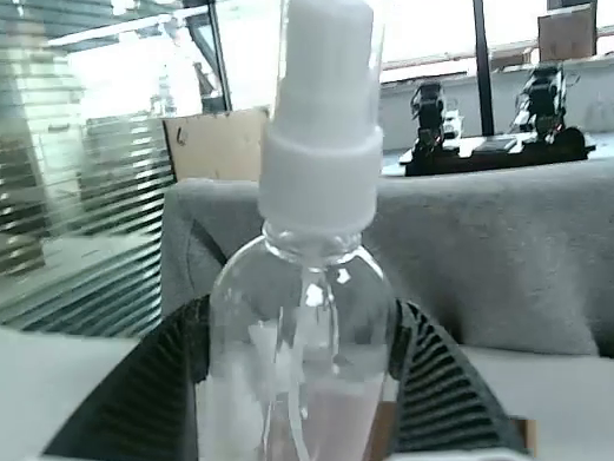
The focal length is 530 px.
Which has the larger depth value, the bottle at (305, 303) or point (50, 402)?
point (50, 402)
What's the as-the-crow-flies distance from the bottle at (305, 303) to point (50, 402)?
22 inches
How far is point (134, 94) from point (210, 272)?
28 inches
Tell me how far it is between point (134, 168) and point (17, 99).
10 inches
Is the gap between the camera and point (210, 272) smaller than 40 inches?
yes
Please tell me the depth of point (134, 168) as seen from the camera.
44 inches
